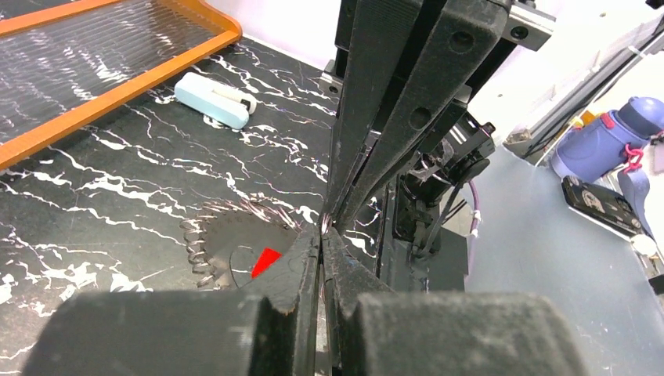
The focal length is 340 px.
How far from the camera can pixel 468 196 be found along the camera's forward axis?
55.7 centimetres

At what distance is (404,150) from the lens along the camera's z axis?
146mm

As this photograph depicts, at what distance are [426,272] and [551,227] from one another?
315mm

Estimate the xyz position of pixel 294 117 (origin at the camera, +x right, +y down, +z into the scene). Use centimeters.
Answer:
(-5.0, -11.5, 53.1)

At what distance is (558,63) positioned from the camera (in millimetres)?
363

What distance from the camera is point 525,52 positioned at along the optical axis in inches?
14.77

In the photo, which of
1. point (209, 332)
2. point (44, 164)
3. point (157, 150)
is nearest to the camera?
point (209, 332)

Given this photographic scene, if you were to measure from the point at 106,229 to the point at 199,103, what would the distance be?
207 millimetres

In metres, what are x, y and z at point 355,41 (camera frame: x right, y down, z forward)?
(0.011, -0.057, 0.128)

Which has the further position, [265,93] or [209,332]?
[265,93]

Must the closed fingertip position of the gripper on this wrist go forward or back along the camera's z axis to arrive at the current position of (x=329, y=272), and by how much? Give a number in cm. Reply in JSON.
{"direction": "back", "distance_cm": 5.6}

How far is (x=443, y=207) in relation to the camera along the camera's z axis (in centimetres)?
51.4

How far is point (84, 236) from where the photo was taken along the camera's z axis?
1.044 ft

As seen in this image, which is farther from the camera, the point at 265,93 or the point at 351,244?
the point at 265,93

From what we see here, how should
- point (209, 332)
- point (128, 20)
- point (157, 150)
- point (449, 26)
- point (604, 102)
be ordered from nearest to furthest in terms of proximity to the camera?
1. point (209, 332)
2. point (449, 26)
3. point (157, 150)
4. point (128, 20)
5. point (604, 102)

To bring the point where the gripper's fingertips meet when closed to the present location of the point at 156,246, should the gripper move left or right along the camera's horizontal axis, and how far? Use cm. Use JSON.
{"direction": "left", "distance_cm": 16.7}

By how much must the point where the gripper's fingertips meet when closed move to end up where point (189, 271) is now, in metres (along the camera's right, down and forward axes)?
(-0.132, 0.061, 0.183)

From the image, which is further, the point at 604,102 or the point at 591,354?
the point at 604,102

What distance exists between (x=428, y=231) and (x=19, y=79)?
543 mm

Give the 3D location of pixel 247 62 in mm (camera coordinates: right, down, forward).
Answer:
(-134, -222, 581)

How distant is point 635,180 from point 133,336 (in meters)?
0.857

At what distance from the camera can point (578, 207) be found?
2.115 feet

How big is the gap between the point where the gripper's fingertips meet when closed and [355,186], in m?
0.026

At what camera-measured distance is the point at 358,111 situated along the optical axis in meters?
0.143

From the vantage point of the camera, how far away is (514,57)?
380 millimetres

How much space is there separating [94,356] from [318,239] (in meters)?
0.102

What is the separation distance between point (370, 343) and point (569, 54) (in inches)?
17.39
